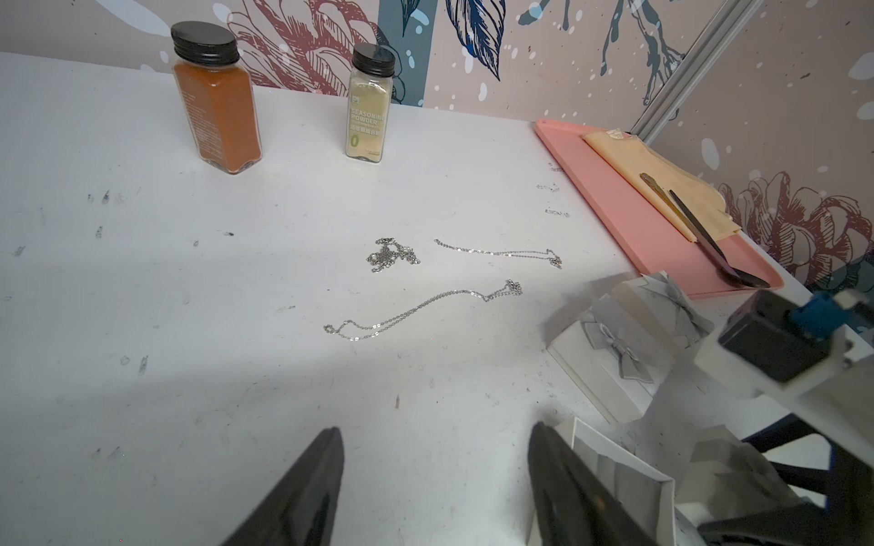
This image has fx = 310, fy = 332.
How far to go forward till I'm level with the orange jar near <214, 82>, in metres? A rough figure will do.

It's 0.22 metres.

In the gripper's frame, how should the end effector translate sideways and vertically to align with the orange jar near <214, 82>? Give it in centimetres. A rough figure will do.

You'd move 18 centimetres left and 10 centimetres up.

